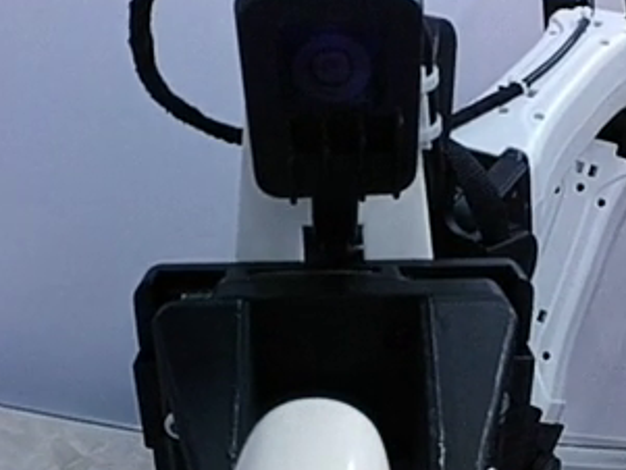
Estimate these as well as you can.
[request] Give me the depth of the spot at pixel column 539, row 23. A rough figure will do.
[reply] 25 inches.
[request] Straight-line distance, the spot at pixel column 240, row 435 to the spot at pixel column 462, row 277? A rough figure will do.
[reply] 3 inches.
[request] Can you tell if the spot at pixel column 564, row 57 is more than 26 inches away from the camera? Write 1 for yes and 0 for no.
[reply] 0
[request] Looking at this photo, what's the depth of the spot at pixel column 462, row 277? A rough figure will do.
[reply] 7 inches.
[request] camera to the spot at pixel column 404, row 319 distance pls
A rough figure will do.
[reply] 7 inches.
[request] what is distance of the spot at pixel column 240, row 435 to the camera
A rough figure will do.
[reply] 5 inches.
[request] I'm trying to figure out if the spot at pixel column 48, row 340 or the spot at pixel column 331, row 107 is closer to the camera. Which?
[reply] The spot at pixel column 331, row 107.
